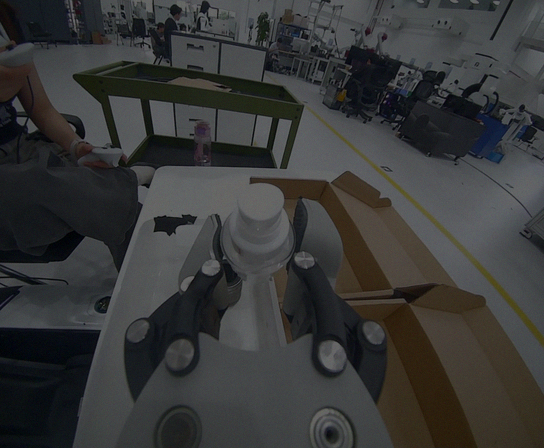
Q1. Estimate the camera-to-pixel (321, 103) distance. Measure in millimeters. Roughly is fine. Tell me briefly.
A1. Maybe 4348 mm.

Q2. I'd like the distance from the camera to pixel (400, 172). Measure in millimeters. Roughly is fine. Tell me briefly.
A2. 2401 mm or so.

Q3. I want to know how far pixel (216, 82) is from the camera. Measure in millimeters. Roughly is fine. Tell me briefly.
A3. Estimated at 924 mm.

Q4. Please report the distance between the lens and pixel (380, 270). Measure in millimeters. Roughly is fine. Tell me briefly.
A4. Around 352 mm.

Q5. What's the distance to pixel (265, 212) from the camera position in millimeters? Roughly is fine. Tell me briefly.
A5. Depth: 85 mm.

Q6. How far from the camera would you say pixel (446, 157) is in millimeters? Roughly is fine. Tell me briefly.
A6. Approximately 3238 mm.

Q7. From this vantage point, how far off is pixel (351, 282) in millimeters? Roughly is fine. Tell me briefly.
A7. Estimated at 399 mm.

